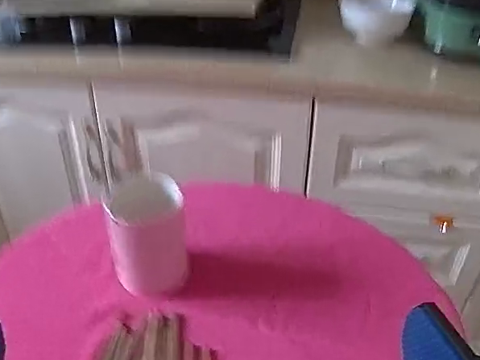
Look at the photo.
To centre the pink cup at pixel <162, 260> in the photo, should the pink cup at pixel <162, 260> be slid left or right, as seen from the camera? Answer: Right
Say the pink cup at pixel <162, 260> is blown rightward. Does it drift toward the edge or the middle of the image? Answer: The middle
